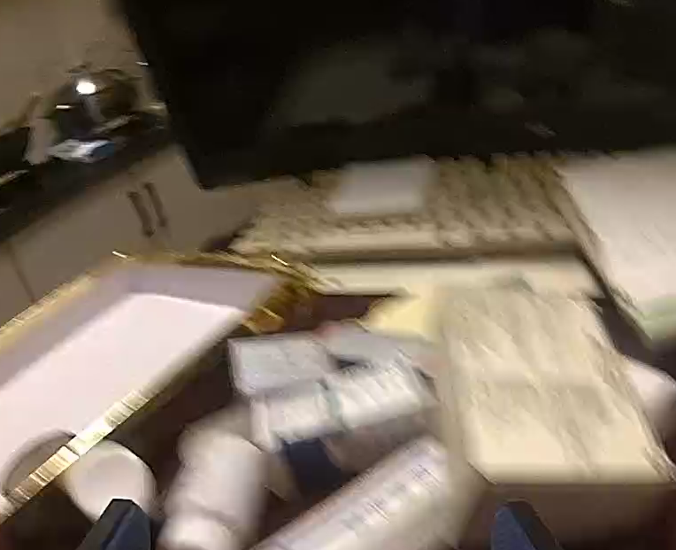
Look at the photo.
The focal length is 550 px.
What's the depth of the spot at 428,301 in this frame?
About 31.1 cm from the camera.
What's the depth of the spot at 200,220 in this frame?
About 144.9 cm from the camera.
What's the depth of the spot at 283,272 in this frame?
About 35.7 cm from the camera.
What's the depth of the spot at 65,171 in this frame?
About 118.6 cm from the camera.
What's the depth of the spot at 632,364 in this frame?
About 20.9 cm from the camera.
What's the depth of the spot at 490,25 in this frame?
About 37.2 cm from the camera.
